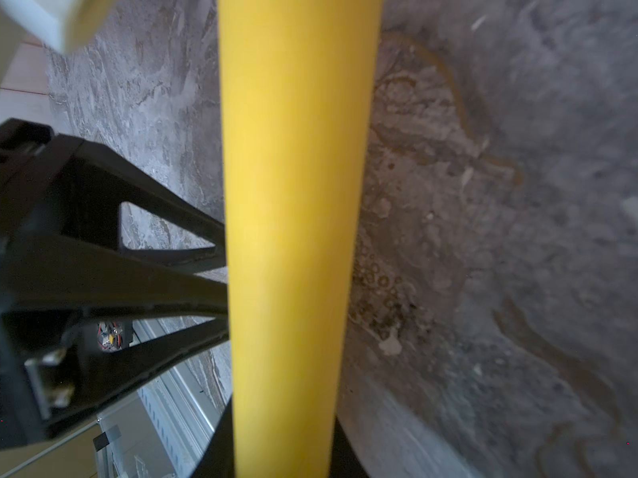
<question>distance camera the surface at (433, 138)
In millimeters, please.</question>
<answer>81 millimeters</answer>
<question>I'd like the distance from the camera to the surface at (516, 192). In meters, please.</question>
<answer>0.073 meters</answer>
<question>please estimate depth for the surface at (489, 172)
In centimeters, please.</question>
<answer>7.5 centimeters</answer>
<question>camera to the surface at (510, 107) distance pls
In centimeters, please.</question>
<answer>7.1 centimeters</answer>
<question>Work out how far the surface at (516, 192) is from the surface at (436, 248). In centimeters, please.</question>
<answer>2.3 centimeters</answer>
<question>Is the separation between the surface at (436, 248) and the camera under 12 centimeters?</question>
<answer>yes</answer>
